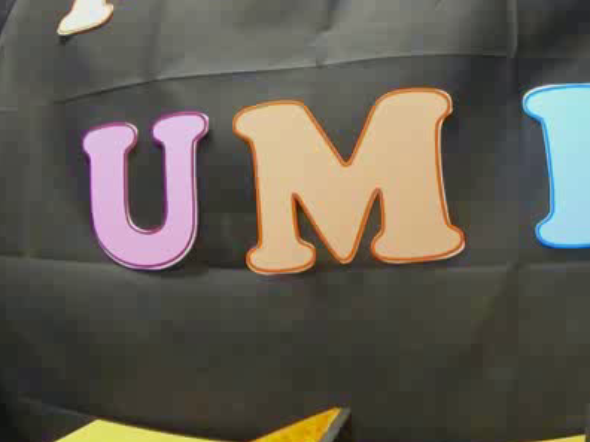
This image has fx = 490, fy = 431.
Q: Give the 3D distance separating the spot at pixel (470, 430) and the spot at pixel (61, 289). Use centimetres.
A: 81 cm
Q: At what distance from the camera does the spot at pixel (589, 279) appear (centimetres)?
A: 65 cm
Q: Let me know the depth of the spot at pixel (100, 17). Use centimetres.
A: 97 cm
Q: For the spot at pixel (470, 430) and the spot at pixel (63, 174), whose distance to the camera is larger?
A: the spot at pixel (63, 174)
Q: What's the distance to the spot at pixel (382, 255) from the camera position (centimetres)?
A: 74 cm
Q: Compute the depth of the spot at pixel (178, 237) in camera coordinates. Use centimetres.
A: 84 cm
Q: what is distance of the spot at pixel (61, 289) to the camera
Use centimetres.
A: 90 cm
